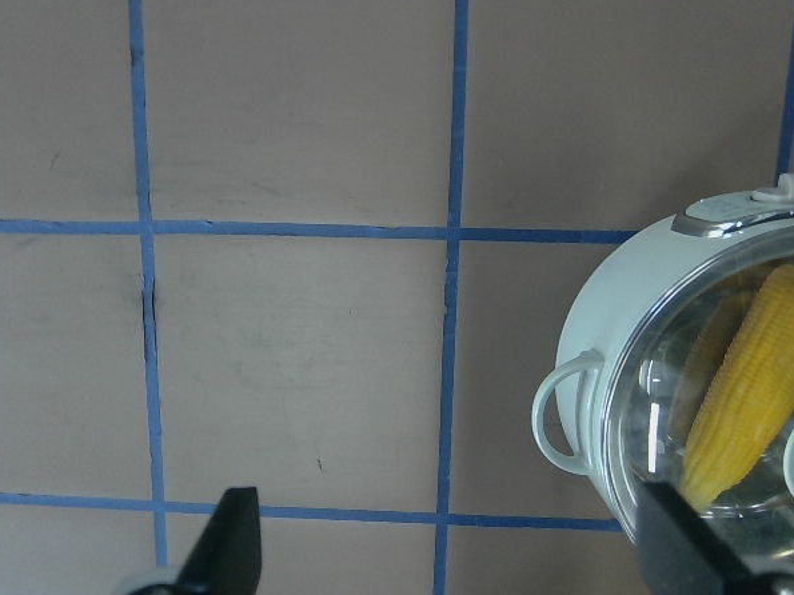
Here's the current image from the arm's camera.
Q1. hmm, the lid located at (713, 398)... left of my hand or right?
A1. right

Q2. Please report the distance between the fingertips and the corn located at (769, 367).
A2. about 31.6 cm

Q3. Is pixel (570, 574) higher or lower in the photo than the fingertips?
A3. lower

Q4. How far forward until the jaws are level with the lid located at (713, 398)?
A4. about 24.7 cm

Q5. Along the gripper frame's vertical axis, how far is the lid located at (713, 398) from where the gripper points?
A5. down by 5.0 cm

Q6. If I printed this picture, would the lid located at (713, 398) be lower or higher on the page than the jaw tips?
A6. higher

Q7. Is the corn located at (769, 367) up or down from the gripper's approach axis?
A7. down

